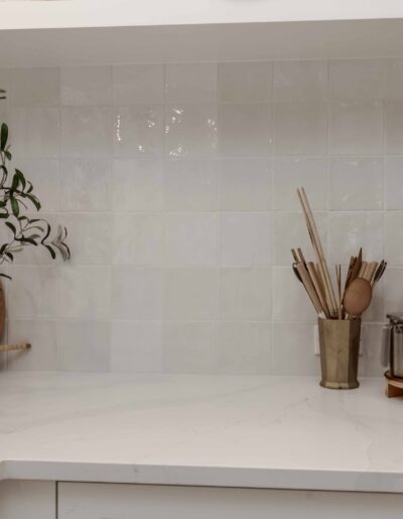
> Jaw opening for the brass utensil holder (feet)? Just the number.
0.2
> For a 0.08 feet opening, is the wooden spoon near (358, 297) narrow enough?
No.
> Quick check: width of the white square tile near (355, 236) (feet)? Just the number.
0.3
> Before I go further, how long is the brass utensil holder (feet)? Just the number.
0.4
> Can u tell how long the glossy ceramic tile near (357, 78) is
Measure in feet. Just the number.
0.3
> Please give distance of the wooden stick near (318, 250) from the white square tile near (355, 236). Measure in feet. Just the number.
0.4
